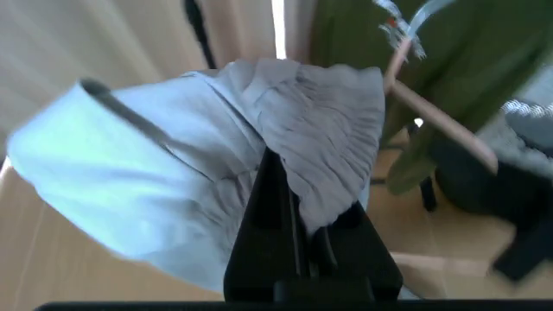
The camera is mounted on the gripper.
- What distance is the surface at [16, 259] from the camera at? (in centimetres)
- 116.8 cm or so.
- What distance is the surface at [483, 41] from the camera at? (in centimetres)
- 39.4 cm or so.
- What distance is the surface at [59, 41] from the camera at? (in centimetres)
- 79.1 cm or so.
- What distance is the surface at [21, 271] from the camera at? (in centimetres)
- 115.4 cm or so.
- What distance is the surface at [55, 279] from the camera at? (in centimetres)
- 115.0 cm or so.
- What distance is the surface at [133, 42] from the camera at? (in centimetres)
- 80.5 cm or so.
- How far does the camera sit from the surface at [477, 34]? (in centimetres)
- I'd estimate 39.8 cm.
